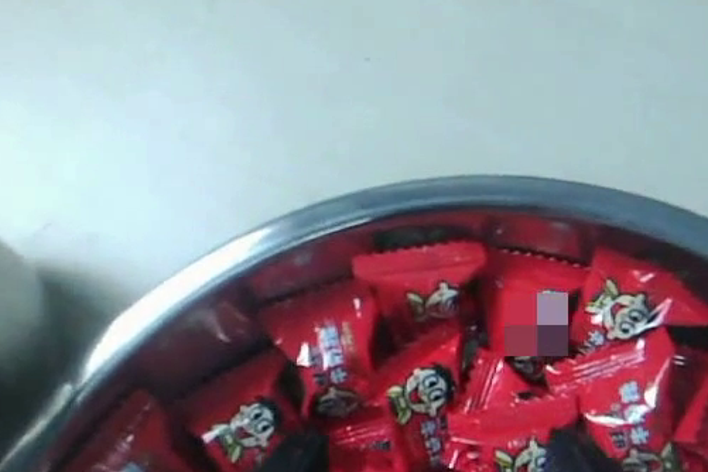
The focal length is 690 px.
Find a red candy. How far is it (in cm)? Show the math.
Pixel: (321, 328)
Opposite edges: (308, 292), (361, 403)
Span in the image = sqrt((361 - 308)**2 + (403 - 292)**2) = 123 px
Real span ~ 3.0 cm
Depth = focal length * real span / span in the image = 690 * 3.0 / 123 = 16.8 cm
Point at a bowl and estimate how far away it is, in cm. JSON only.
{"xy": [192, 325], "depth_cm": 16.0}
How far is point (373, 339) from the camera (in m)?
0.170
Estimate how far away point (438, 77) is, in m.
0.201
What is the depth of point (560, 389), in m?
0.165
